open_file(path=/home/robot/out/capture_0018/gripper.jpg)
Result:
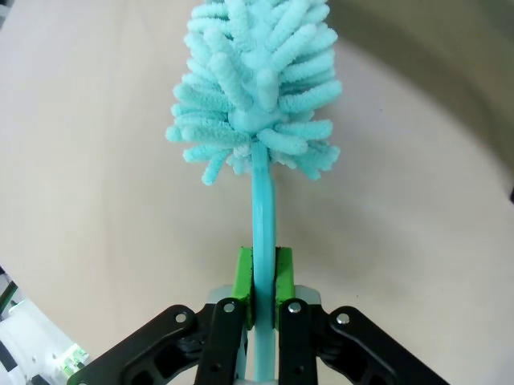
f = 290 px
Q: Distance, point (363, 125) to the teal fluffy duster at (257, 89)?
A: 12.2 centimeters
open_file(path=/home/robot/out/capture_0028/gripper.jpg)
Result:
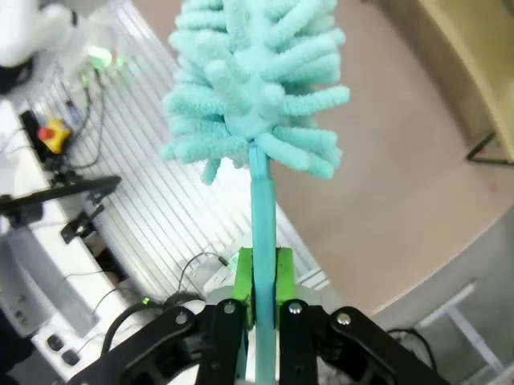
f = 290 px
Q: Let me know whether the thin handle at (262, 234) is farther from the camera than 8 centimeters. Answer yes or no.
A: Yes
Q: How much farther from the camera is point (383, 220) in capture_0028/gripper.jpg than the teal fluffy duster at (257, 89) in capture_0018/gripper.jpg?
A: 45.1 centimeters
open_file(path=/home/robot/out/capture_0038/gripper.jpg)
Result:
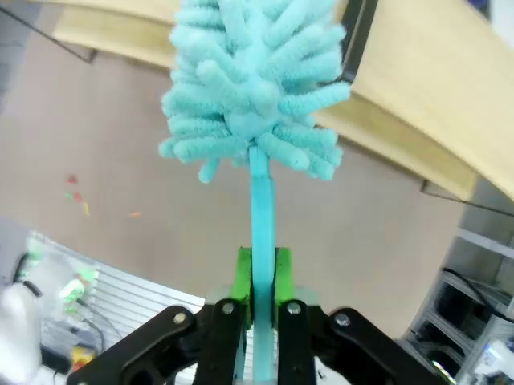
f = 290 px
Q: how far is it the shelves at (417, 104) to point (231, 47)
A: 20.9 centimeters
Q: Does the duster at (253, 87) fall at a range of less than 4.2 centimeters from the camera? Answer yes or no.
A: No
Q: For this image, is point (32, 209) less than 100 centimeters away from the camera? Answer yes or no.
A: Yes
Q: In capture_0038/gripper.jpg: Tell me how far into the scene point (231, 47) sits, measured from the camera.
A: 10.4 centimeters
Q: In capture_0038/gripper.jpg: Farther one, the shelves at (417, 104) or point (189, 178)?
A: Point (189, 178)
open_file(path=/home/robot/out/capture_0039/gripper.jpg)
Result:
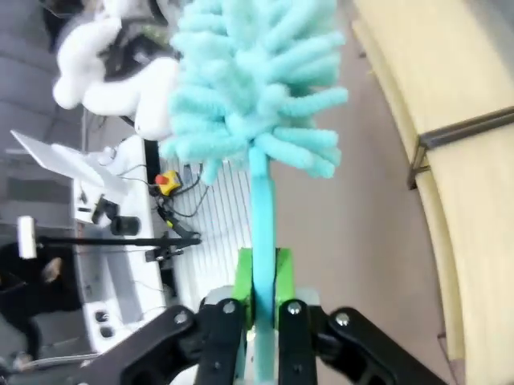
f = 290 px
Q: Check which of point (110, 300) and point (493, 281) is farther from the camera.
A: Point (110, 300)
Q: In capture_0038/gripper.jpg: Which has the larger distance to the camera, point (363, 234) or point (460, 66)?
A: Point (363, 234)
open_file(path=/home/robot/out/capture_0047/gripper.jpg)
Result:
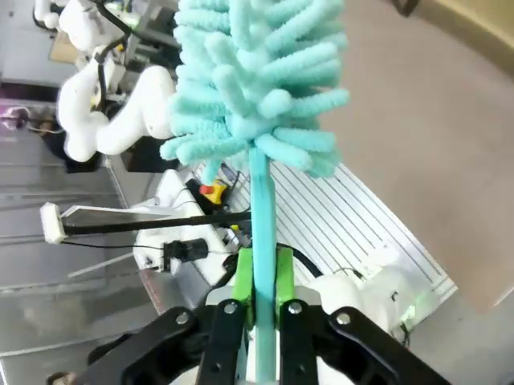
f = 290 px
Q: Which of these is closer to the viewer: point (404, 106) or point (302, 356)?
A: Point (302, 356)
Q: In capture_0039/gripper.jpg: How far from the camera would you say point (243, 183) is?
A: 103.5 centimeters
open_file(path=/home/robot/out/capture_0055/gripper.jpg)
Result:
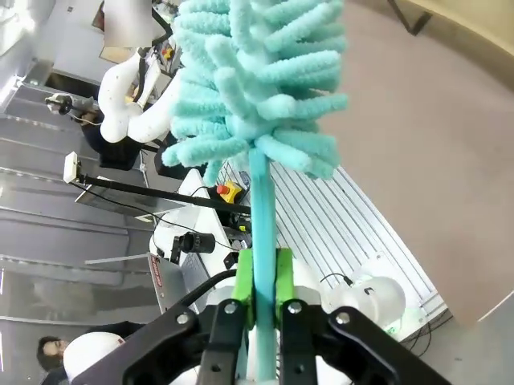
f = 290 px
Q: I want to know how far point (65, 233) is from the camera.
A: 286.1 centimeters
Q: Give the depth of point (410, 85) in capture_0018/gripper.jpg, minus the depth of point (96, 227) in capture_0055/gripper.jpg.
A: -305.6 centimeters
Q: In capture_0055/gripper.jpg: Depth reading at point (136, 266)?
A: 319.0 centimeters
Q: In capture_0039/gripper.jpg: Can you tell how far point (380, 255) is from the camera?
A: 67.2 centimeters
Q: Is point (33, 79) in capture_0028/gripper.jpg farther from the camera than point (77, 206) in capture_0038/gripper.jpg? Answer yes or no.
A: Yes
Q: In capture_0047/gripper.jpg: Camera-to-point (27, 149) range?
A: 337.8 centimeters
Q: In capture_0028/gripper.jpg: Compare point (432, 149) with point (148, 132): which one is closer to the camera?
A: Point (432, 149)
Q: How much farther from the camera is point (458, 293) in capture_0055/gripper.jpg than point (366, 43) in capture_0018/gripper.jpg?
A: 26.5 centimeters
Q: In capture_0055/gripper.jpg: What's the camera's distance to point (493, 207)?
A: 42.0 centimeters
